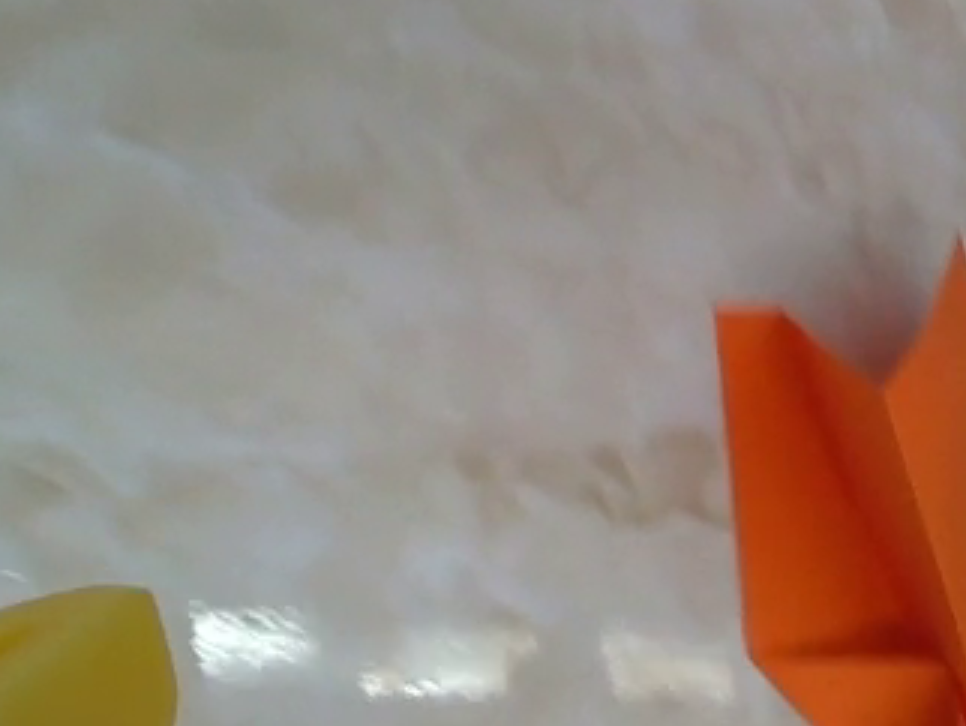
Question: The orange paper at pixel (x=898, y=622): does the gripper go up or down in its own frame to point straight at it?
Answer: You'd move down.

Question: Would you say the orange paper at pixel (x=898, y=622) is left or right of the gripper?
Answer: I'm going with right.

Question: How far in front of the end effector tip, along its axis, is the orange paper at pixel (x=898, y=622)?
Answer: Close to 18.4 cm.

